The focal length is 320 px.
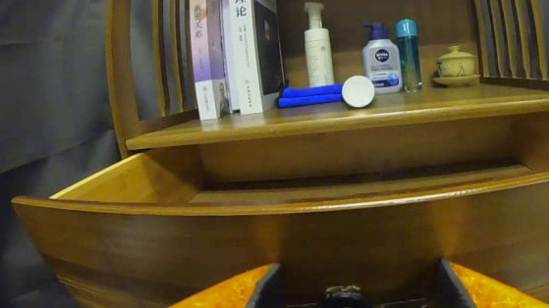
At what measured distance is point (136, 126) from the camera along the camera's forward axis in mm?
398

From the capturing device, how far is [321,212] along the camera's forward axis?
0.133 metres

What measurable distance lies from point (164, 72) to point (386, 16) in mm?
432

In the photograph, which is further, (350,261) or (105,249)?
(105,249)

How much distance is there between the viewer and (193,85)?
0.513 metres

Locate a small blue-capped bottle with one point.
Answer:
[381,59]

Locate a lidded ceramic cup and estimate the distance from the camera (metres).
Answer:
[456,65], 0.462 metres

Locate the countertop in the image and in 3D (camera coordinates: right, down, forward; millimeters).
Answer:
(415,112), at (128, -44, 272)

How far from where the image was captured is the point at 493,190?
0.369ft

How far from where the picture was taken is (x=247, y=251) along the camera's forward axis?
149mm

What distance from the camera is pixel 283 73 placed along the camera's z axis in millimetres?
599

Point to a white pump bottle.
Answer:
(318,46)

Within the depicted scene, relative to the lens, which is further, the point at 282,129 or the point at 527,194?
the point at 282,129

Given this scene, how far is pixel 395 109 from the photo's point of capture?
300 mm

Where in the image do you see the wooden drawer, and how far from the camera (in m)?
(366,232), 0.131 m

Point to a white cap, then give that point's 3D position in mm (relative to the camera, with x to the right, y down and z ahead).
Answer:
(358, 92), at (89, -76, 333)

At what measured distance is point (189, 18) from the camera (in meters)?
0.479

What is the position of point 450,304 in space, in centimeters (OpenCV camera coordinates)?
(6.7, 7.4, 10.5)

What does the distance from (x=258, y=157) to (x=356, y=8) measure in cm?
39.4

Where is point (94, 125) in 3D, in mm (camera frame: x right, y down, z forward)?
(-539, -87, 836)

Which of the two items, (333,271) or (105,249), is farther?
(105,249)

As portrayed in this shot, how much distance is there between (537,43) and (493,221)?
355 millimetres

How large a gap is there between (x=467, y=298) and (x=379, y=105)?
292mm
